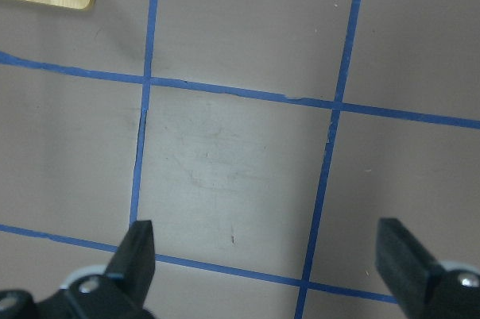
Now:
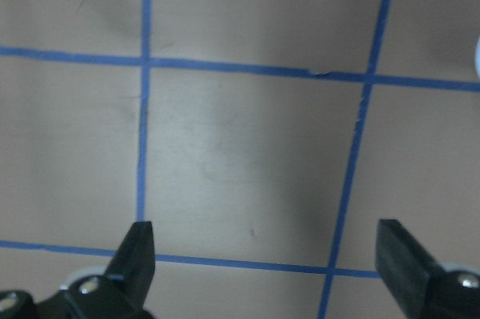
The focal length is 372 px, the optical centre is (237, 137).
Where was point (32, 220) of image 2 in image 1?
[42, 212]
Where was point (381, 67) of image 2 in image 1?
[347, 97]
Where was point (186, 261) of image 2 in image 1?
[171, 261]
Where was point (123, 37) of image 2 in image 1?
[130, 59]
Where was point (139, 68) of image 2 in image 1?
[141, 85]
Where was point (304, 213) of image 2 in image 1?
[279, 224]
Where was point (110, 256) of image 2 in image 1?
[107, 252]
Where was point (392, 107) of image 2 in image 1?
[359, 130]
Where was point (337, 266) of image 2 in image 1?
[311, 279]
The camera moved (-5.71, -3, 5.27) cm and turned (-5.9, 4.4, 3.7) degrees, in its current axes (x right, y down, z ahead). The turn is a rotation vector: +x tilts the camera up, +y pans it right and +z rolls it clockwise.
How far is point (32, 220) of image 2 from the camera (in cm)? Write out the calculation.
Match in image 1: (42, 212)
Lens distortion: small
Without the rotation = (42, 212) rotated by (5.9, -4.4, -3.7) degrees = (12, 189)
Parallax in y = 189 - 220 = -31 px
Pixels from centre = 189 - 137 = 52 px
Depth = (focal length * move down - pixels from centre * move ahead) / parallax = (372 * (-3) - 52 * 5.27) / (-31) = (-1116 - 274.04) / (-31) = -1390.04 / (-31) = 44.8 cm
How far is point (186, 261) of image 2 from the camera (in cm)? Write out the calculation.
Match in image 1: (171, 261)
Lens distortion: small
Without the rotation = (171, 261) rotated by (5.9, -4.4, -3.7) degrees = (150, 226)
Parallax in x = 150 - 186 = -36 px
Pixels from centre = 150 - 237 = -87 px
Depth = (focal length * move right - pixels from centre * move ahead) / parallax = (372 * (-5.71) - (-87) * 5.27) / (-36) = (-2124.12 - (-458.49)) / (-36) = -1665.63 / (-36) = 46.3 cm
